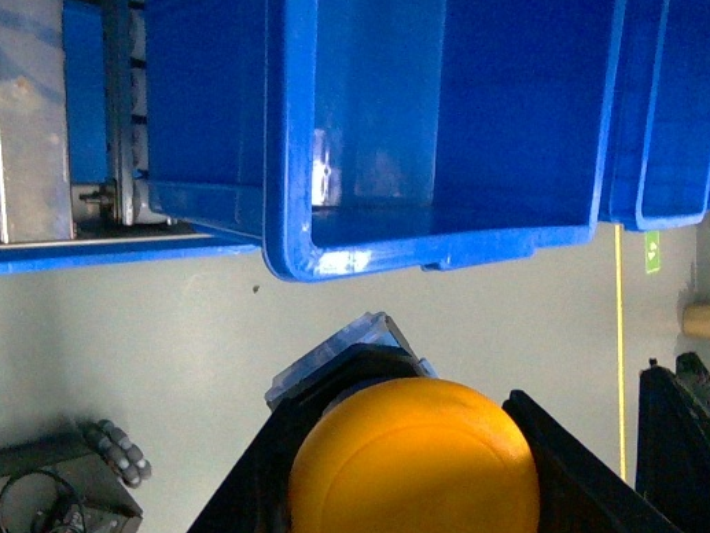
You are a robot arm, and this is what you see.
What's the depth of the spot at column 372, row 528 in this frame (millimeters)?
71 millimeters
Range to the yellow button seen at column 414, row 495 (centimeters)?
7 centimeters
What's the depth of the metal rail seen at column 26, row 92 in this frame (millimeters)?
290 millimeters
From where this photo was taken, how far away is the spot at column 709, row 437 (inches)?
8 inches
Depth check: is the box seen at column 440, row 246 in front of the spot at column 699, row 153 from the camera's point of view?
yes
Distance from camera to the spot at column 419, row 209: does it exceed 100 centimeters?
no
